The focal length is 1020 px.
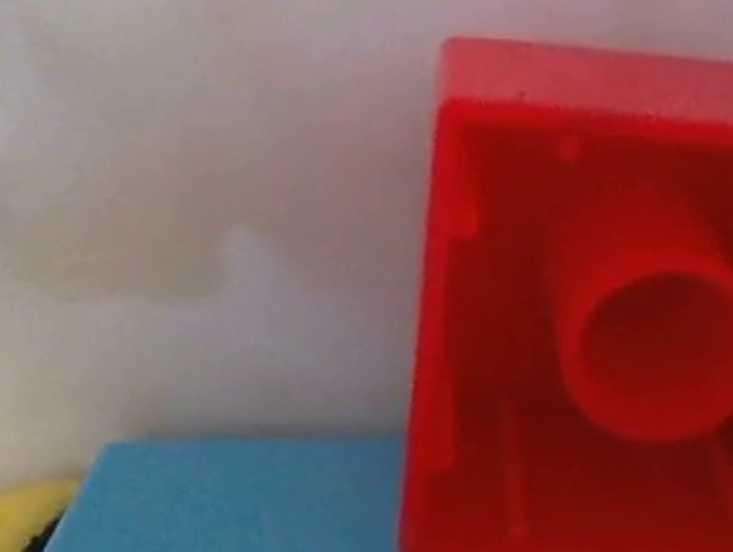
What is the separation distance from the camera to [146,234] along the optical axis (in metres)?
0.088

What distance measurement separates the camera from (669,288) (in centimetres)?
7.0

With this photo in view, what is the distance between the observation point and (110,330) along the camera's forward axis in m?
0.092

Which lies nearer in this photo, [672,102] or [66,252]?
[672,102]

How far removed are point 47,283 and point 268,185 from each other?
2.1 centimetres

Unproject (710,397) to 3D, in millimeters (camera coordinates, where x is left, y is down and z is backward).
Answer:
(-23, 8, -67)

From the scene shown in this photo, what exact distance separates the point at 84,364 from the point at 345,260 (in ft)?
0.082

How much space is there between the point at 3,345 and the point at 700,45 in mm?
64

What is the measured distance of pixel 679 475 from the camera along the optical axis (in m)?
0.074

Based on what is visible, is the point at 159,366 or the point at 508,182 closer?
the point at 508,182

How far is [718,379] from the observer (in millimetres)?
66

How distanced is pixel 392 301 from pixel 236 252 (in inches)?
0.54

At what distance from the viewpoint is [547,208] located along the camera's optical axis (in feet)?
0.240

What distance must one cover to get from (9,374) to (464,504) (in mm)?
45

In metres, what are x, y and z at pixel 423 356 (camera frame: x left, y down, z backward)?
(-0.004, 0.005, -0.064)

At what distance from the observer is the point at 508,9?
77mm

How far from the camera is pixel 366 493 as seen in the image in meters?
0.084

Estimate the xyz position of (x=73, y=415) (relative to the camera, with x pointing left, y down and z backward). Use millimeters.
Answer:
(26, 12, -95)

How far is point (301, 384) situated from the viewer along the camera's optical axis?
0.093 metres

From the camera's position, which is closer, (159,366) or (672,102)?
(672,102)
